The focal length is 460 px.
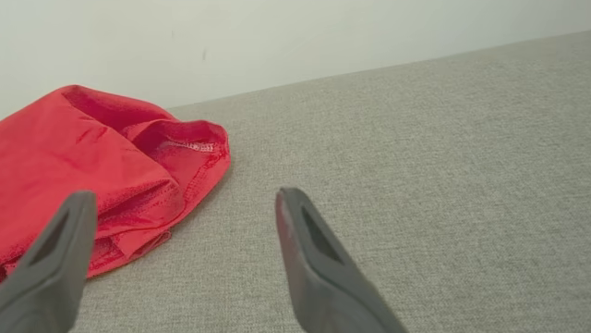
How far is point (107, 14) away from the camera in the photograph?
560mm

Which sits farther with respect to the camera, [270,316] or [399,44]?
[399,44]

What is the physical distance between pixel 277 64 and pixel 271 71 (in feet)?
0.04

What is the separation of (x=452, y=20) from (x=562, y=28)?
12.5cm

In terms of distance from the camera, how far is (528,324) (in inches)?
7.48

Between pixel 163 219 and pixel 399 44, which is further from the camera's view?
pixel 399 44

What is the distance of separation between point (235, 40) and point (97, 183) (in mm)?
387

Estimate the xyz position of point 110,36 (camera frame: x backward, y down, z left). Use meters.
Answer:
(-0.574, -0.174, 0.243)

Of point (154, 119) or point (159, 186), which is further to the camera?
point (154, 119)

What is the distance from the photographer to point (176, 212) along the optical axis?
0.836 feet

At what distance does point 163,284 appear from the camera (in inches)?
8.76

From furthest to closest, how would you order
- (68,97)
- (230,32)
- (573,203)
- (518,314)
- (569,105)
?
(230,32), (569,105), (68,97), (573,203), (518,314)

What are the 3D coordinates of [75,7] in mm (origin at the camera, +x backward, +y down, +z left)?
(-554, -208, 282)

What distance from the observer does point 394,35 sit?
1.946 feet

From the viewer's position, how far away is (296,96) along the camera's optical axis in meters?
0.41

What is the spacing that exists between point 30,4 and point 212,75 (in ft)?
0.84

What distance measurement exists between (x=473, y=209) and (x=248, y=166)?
134 millimetres

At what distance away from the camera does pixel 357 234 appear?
0.784 ft

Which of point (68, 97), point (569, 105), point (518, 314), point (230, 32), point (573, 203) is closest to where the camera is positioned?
point (518, 314)

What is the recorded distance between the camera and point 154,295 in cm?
21.7

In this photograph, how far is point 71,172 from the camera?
249mm

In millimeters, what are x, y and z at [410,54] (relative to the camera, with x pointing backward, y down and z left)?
(-605, -138, -138)

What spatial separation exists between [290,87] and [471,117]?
0.571ft
